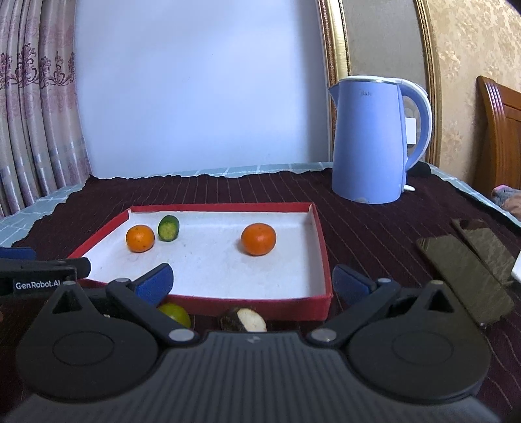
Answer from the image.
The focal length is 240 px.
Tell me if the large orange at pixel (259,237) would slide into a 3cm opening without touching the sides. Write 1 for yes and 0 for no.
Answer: 0
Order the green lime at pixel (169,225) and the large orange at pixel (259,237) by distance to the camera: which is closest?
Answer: the large orange
